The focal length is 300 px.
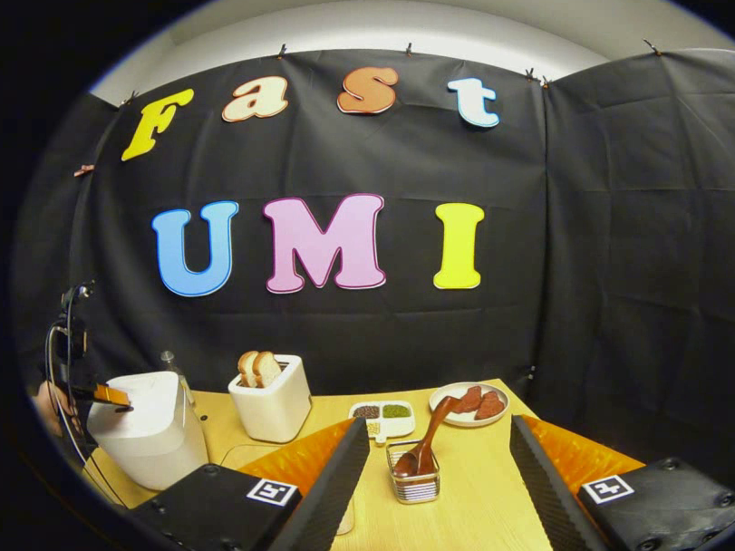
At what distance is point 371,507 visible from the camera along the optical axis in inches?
13.05

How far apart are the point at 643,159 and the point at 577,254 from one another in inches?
18.18

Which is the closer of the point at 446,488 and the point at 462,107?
the point at 446,488

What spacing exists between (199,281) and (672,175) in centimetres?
147.0

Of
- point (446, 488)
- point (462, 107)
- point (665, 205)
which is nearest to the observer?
point (446, 488)

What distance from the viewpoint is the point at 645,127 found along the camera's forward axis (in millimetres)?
481

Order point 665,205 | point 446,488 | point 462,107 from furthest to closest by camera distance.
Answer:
point 462,107 → point 665,205 → point 446,488

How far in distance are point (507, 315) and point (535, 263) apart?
242mm

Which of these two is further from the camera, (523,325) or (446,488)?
(523,325)

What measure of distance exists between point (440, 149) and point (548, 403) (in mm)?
1138

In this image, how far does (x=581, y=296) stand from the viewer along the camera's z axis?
77.9 centimetres

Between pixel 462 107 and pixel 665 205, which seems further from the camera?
pixel 462 107

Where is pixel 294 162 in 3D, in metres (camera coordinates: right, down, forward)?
(-0.242, -0.384, 0.810)

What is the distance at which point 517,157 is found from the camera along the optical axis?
2.912ft

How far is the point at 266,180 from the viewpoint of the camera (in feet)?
2.645

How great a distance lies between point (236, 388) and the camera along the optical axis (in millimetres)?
527

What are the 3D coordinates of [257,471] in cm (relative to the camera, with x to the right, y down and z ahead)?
(-5.0, 8.2, 8.2)

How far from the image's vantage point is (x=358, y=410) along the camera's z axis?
663mm

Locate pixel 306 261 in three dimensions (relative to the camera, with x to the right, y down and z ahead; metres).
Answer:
(-0.179, -0.047, 0.835)

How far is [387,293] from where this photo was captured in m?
0.864

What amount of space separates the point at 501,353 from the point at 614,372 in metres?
0.420

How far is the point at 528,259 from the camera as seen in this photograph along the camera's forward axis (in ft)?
2.991

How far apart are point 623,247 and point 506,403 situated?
25.56 inches
